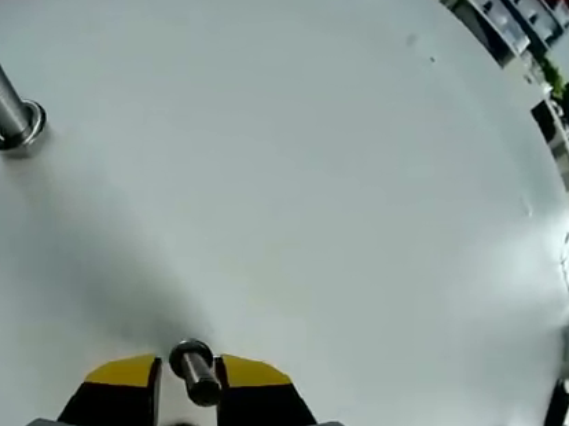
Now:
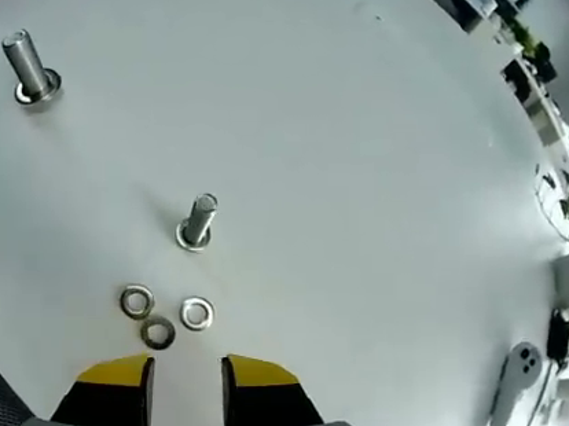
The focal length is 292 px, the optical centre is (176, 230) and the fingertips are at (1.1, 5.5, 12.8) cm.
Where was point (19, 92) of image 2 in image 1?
out of view
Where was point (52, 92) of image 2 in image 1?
[35, 133]
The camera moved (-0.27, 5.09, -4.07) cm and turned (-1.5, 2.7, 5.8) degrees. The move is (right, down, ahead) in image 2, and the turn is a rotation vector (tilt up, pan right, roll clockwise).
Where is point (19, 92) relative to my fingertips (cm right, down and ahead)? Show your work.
Same point in image 1: out of view, so can't triangulate
Depth by eye ≈ 17.7 cm
Right of the camera ≈ -11.7 cm
Down from the camera ≈ -10.3 cm
From the fingertips = (right, down, depth) - fingertips = (-11.7, -10.3, 17.7) - (1.1, 5.5, 12.8) = (-12.8, -15.8, 4.9) cm
Would closing now pinch that exact spot? no
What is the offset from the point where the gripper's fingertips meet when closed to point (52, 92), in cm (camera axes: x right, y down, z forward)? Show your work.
Same point in image 1: (35, 133)
Lens distortion: too large to triangulate
Depth by eye ≈ 18.0 cm
Right of the camera ≈ -8.9 cm
Down from the camera ≈ -10.0 cm
From the fingertips = (right, down, depth) - fingertips = (-8.9, -10.0, 18.0) - (1.1, 5.5, 12.8) = (-10.0, -15.5, 5.2) cm
Would closing now pinch that exact spot? no
